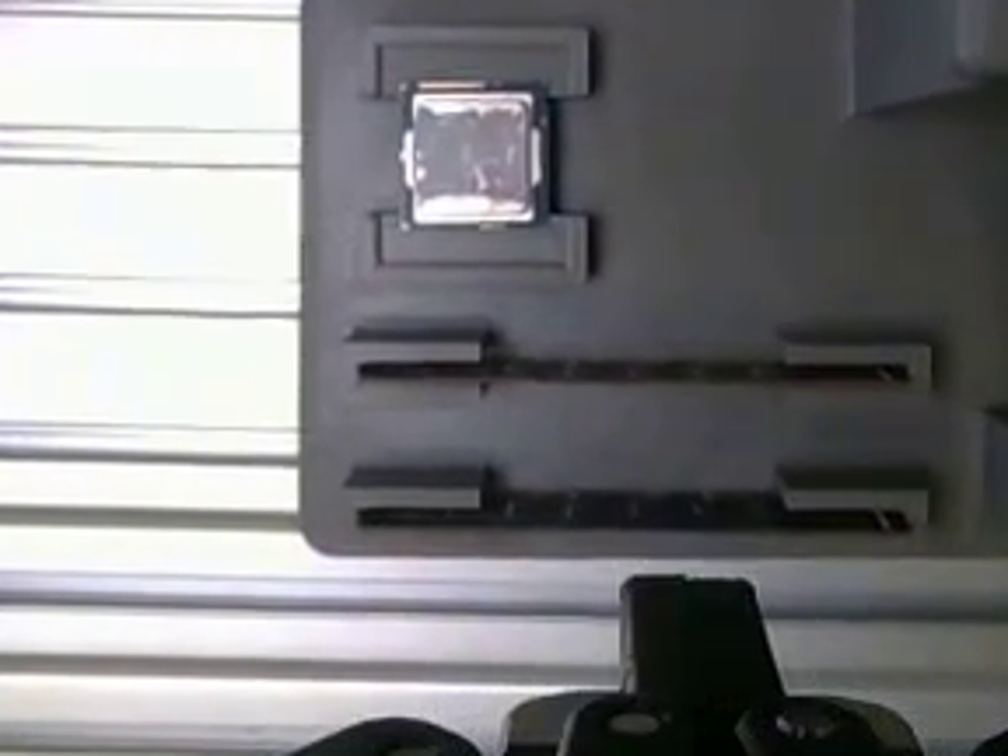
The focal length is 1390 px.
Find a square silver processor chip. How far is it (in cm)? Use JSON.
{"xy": [470, 141], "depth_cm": 34.7}
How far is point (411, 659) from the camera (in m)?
0.368
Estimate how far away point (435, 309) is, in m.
0.355
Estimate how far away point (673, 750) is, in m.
0.107
